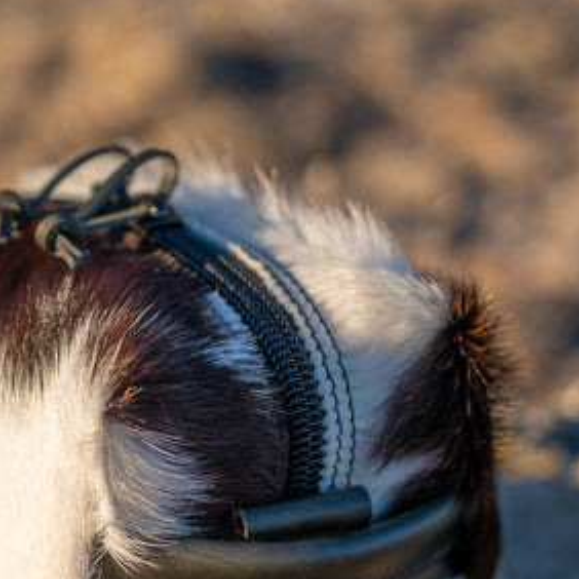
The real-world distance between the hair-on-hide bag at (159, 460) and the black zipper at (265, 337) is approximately fifty millimetres.
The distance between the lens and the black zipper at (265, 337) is four hundred seventy-nine millimetres.
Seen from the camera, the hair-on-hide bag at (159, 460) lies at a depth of four hundred fifty-two millimetres.
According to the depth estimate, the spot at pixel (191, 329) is four hundred seventy-two millimetres from the camera.
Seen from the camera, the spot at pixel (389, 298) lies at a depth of four hundred ninety-four millimetres.
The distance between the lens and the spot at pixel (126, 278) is four hundred eighty-five millimetres.
